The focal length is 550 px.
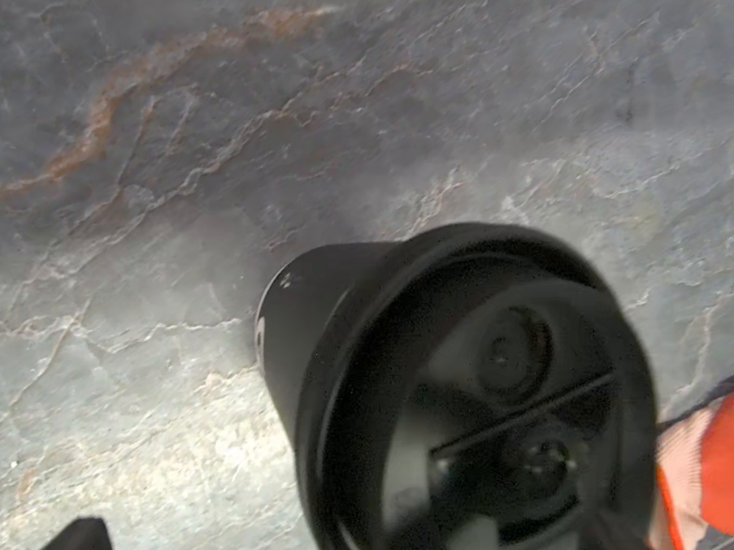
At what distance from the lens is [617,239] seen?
11.28 inches

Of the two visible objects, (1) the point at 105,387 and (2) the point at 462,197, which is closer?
(1) the point at 105,387

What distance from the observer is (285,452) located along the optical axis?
0.738 ft

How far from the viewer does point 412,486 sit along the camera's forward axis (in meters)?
0.103

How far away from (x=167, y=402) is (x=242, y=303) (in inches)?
1.72

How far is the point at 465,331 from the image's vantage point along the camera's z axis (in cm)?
10.4

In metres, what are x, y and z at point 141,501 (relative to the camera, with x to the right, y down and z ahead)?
(-0.084, 0.078, 0.203)

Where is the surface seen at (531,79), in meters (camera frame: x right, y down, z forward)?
(0.075, -0.085, 0.253)

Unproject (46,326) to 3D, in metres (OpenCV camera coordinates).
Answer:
(-0.110, 0.016, 0.183)

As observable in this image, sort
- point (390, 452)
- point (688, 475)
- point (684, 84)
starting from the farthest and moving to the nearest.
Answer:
point (688, 475) > point (684, 84) > point (390, 452)

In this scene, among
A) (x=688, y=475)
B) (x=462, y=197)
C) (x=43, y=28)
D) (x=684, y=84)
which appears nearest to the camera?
(x=43, y=28)

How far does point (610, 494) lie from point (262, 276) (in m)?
0.135

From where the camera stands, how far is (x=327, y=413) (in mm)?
108

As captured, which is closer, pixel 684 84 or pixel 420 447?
pixel 420 447

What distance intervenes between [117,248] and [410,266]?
4.88 inches

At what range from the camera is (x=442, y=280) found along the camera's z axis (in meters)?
0.115

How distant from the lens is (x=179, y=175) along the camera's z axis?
19.5 centimetres

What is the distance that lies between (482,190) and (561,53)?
0.243 ft

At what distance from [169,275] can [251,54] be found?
0.083m

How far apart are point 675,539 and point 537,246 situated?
24.4 cm

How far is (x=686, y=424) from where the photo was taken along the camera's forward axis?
12.49 inches

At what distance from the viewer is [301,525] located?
0.760ft

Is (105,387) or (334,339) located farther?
(105,387)
